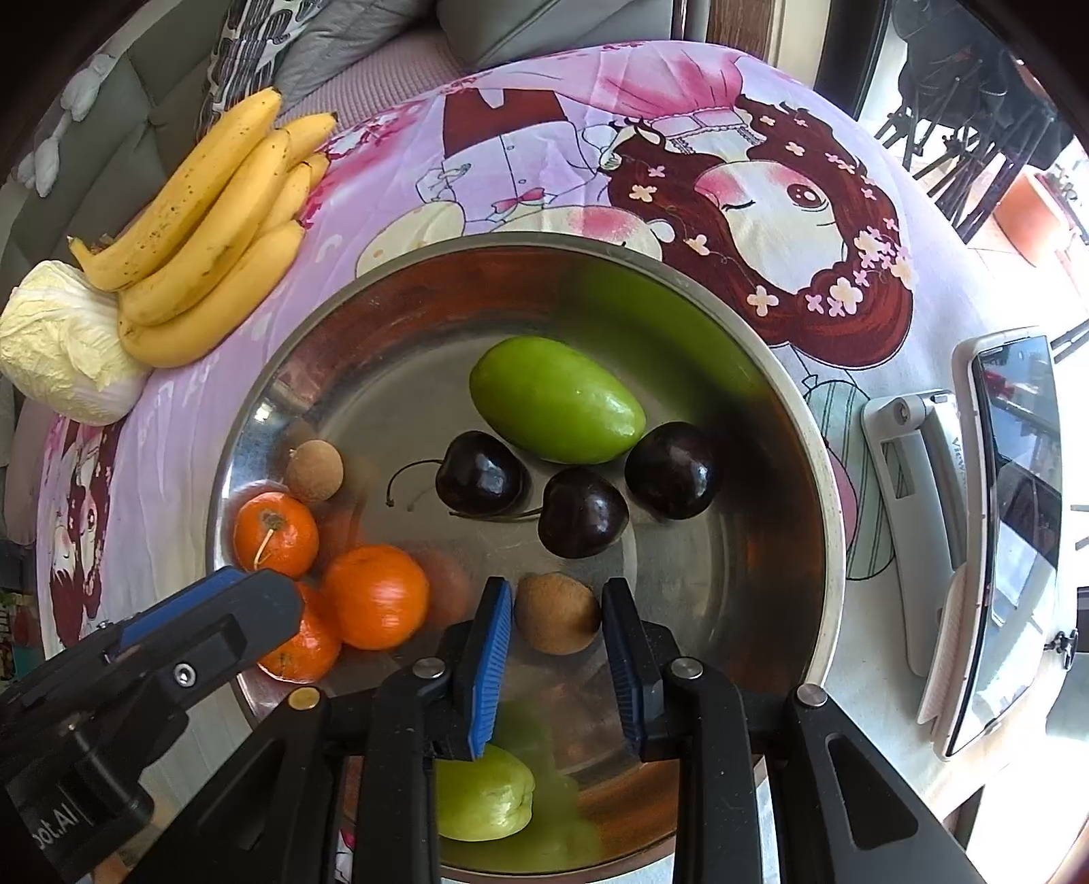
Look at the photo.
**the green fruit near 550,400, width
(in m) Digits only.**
0.033

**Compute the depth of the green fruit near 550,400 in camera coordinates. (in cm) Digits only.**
11.7

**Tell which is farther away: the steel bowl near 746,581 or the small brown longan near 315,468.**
small brown longan

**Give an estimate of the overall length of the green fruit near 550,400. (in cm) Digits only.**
5.3

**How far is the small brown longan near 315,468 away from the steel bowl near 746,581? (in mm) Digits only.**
159

